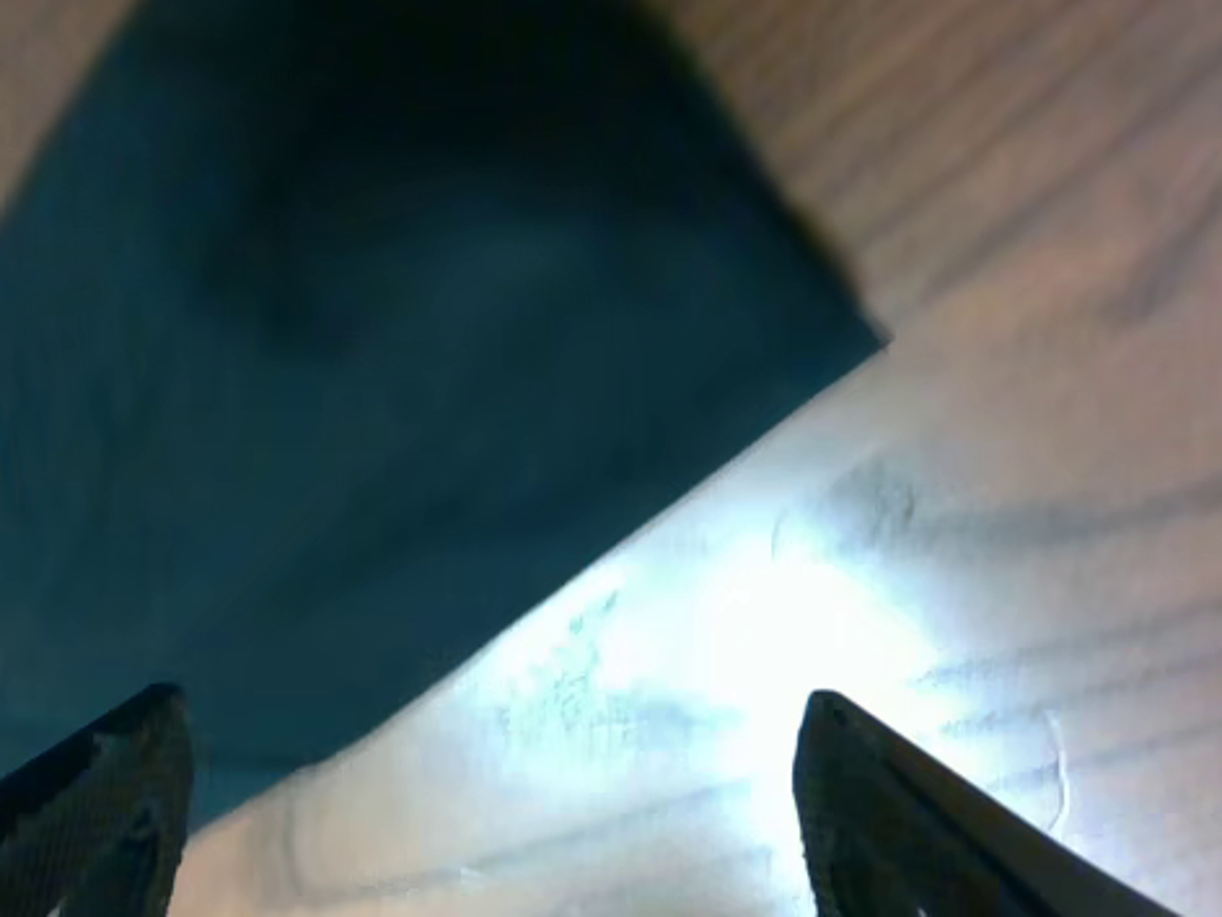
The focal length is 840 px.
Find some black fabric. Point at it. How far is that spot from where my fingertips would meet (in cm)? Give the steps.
Where the fingertips would meet: at (492, 755), depth ≈ 9.5 cm
Black fabric: at (402, 299), depth ≈ 15.2 cm
Ahead = object depth - fingertip depth = 15.2 - 9.5 = 5.7 cm
Right of the fingertips ≈ -1.6 cm
Down from the fingertips ≈ -6.2 cm
Straight-line distance = sqrt(ahead^2 + right^2 + down^2) = sqrt(5.7^2 + (-1.6)^2 + (-6.2)^2) = 8.6 cm
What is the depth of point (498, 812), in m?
0.193
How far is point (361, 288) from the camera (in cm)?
15.2
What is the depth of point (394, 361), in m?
0.157
